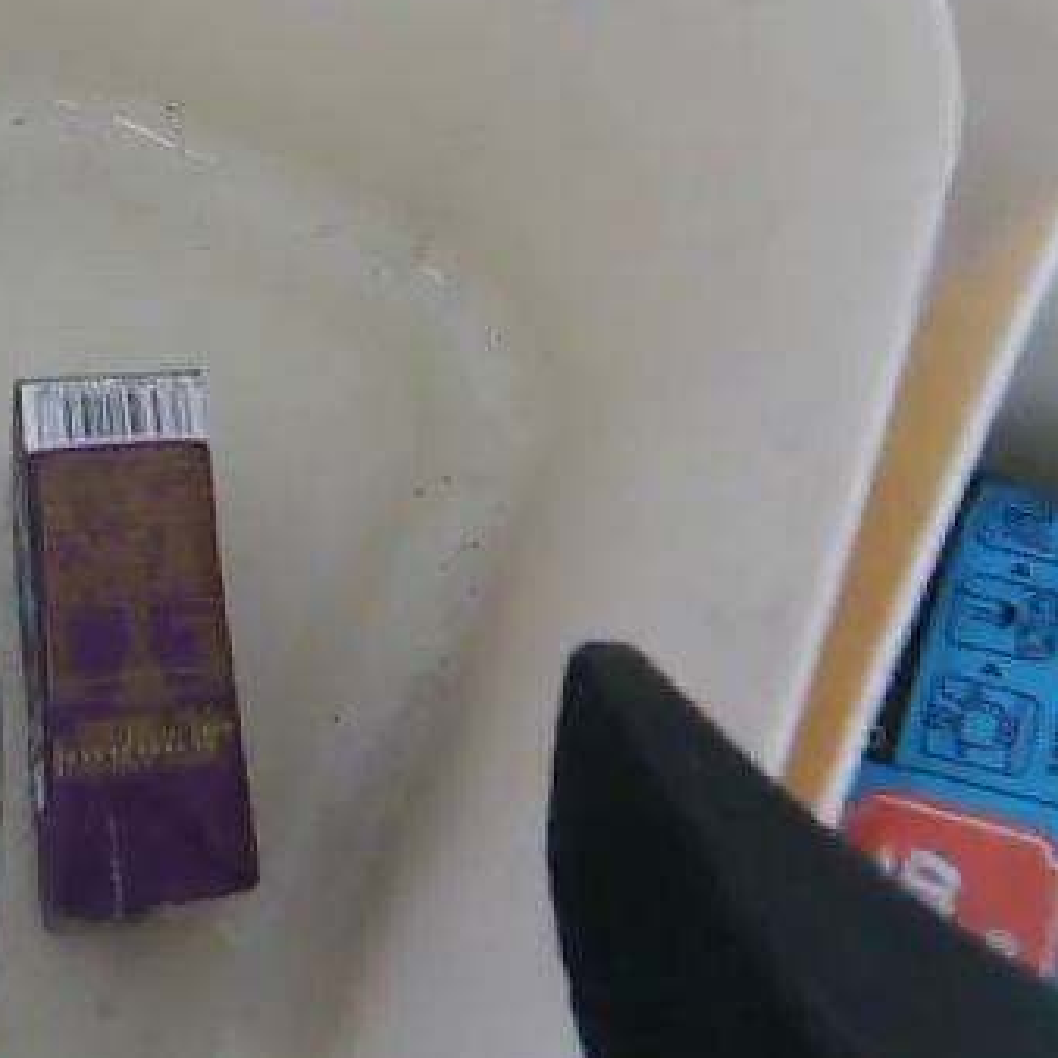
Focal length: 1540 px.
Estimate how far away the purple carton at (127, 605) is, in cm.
23.7
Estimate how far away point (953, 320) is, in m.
0.182
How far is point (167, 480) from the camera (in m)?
0.247
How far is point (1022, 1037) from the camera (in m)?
0.068
